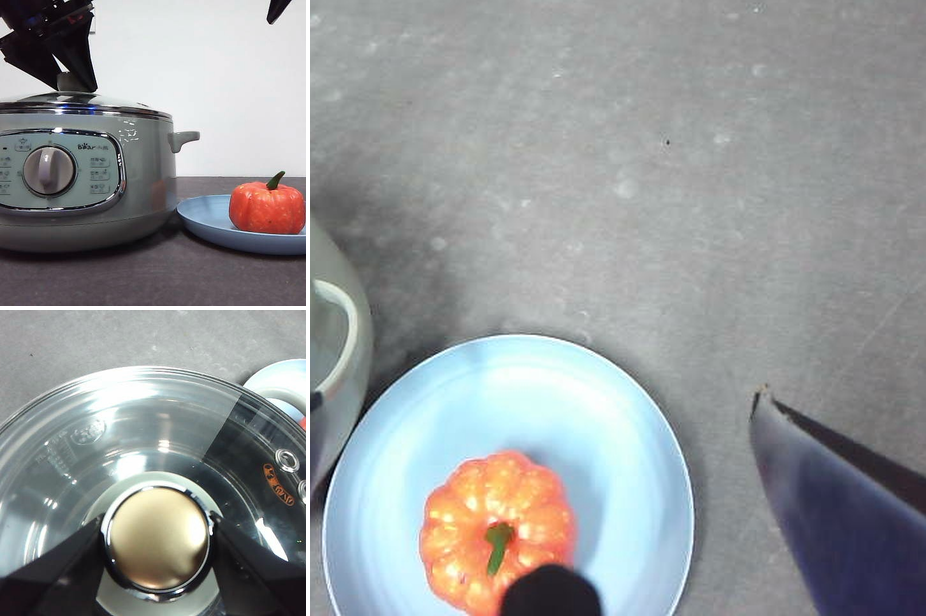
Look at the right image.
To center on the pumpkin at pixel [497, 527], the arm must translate left.
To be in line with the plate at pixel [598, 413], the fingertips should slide 35 millimeters right.
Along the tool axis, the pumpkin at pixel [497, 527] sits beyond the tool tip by 112 millimeters.
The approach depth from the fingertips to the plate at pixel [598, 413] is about 198 millimeters.
